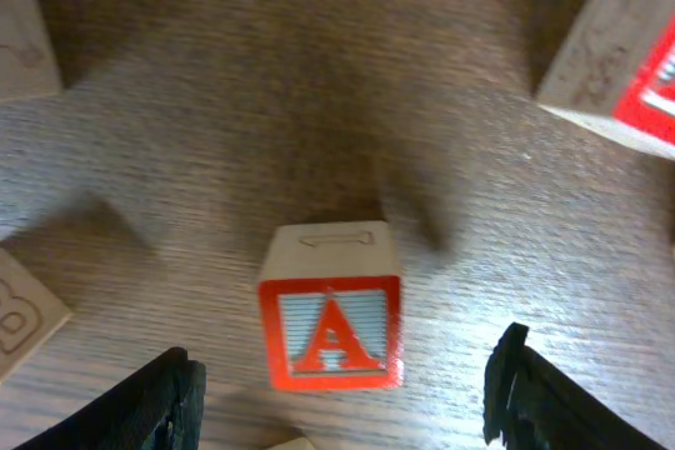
[INFO] the cube near (x=329, y=285) span across (m): 0.030
